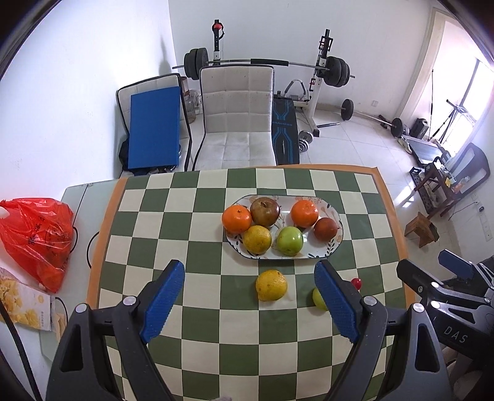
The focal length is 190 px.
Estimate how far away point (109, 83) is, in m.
0.639
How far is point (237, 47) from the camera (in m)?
1.394
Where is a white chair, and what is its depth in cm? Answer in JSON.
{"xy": [237, 123], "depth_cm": 102.3}
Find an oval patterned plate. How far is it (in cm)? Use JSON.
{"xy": [324, 251], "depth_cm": 38.9}
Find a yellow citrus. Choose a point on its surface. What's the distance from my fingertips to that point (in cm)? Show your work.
Where the fingertips would meet: pixel (248, 258), depth ≈ 13.1 cm
Yellow citrus: pixel (271, 284), depth ≈ 31.6 cm
Ahead = object depth - fingertip depth = 31.6 - 13.1 = 18.5 cm
Right of the fingertips ≈ 4.1 cm
Down from the fingertips ≈ 9.9 cm
Straight-line distance = √(ahead² + right² + down²) = √(18.5² + 4.1² + 9.9²) = 21.4 cm
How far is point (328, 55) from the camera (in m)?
1.265
